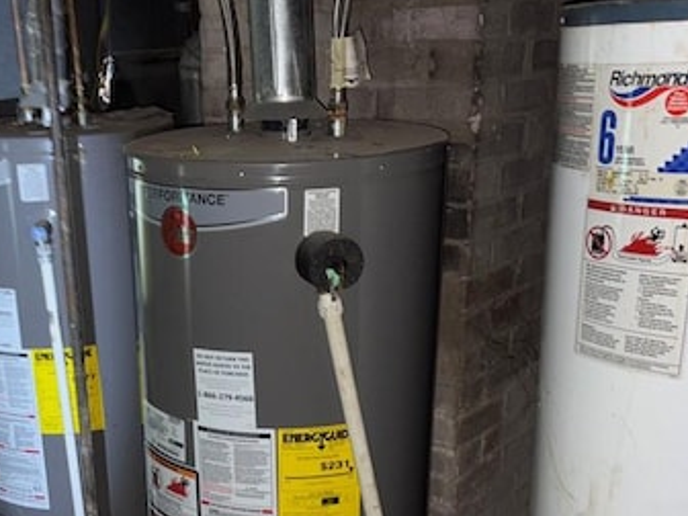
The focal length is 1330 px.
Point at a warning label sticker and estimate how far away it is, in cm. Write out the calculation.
Pixel: (639, 211)
Opposite edges: (631, 363), (652, 64)
Span in pixels = sqrt((652 - 631)^2 + (363 - 64)^2) = 300 px
True span: about 47.3 cm
Distance from the camera = focal length * true span / span in pixels = 1330 * 47.3 / 300 = 209.7 cm
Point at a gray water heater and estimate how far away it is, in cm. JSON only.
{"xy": [281, 461], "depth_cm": 249.5}
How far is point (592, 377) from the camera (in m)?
2.242
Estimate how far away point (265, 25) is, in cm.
261.2
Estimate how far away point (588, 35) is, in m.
2.140
